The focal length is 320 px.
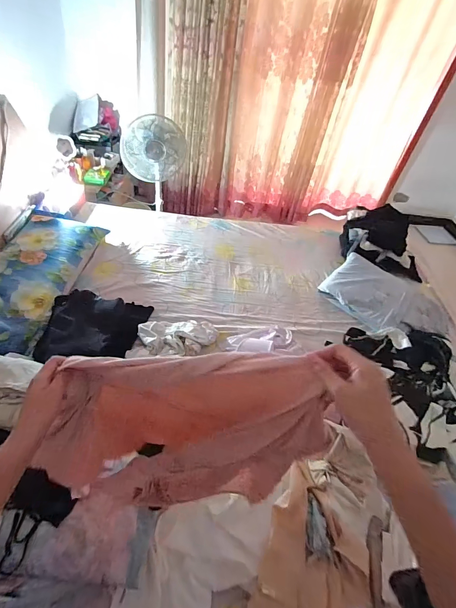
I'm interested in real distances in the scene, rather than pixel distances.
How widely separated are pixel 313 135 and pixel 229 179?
0.712 meters

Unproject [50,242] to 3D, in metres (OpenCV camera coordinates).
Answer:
(-0.829, -0.294, 1.386)

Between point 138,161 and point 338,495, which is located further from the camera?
point 138,161

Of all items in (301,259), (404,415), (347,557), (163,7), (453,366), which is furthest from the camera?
(163,7)

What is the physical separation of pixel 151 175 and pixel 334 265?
1.168 meters

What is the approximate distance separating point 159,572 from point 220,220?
5.272 feet

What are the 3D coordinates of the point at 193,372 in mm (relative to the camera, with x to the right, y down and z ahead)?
(-50, 91, 447)

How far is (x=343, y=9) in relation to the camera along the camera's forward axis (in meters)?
1.863

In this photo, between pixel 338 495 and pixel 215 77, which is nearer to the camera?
pixel 338 495

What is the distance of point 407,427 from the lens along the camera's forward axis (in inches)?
43.65

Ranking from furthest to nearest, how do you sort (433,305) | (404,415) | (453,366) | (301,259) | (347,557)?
(301,259) > (433,305) > (453,366) > (404,415) > (347,557)

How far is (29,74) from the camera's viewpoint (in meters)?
1.655

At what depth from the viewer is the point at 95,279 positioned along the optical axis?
1.420m

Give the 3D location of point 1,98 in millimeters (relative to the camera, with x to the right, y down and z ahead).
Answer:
(-1138, -1036, 1403)

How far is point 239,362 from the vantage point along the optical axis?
434 millimetres

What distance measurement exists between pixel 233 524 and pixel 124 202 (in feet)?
6.563

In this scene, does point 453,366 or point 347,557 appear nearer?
point 347,557

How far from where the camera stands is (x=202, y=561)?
0.860m

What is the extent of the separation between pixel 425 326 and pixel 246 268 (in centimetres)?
80.6

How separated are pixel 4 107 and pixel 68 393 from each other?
1.712 meters

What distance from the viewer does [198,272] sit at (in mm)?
1591

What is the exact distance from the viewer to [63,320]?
1131 mm

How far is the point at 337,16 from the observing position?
1.887 m
